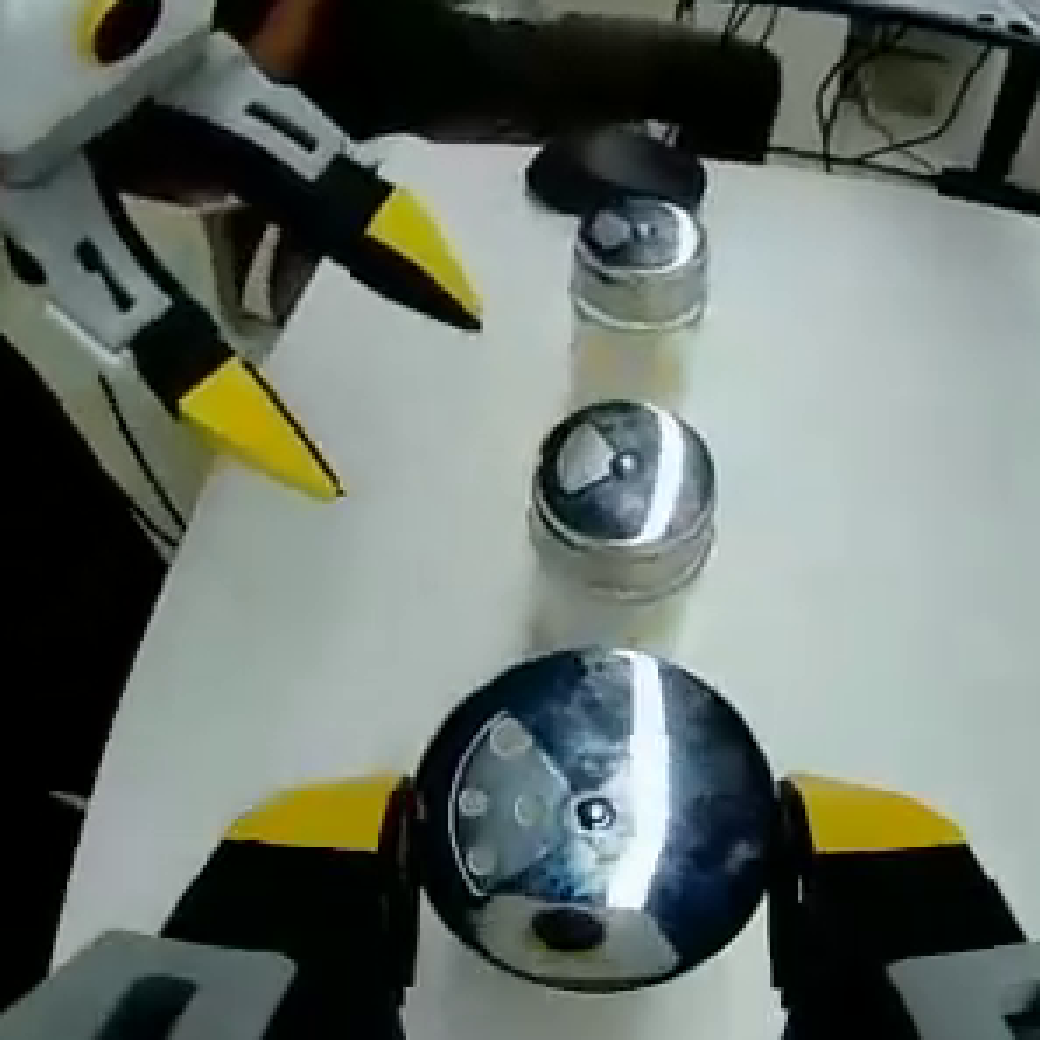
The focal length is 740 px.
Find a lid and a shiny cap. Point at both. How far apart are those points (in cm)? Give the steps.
Lid: pixel (597, 821), depth ~ 9.7 cm
Shiny cap: pixel (621, 481), depth ~ 18.1 cm
Gap in the image plane ~ 4.7 cm
Depth gap = 18.1 - 9.7 = 8.4 cm
Distance = sqrt(gap in the image plane**2 + depth gap**2) = sqrt(4.7**2 + 8.4**2) = 9.6 cm
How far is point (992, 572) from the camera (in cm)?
26.5
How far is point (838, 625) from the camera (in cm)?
25.2
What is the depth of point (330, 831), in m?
0.09
